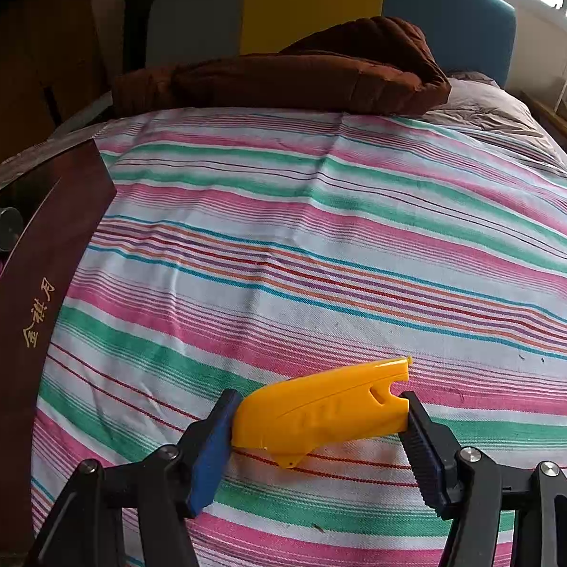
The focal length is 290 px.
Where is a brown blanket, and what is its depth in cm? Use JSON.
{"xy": [347, 79], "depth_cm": 22.5}
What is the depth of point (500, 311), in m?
0.153
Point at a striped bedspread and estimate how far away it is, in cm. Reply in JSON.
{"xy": [258, 248], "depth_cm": 16.4}
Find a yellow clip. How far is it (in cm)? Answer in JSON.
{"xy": [287, 418], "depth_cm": 9.8}
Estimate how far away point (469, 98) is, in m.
0.345
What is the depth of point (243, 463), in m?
0.107
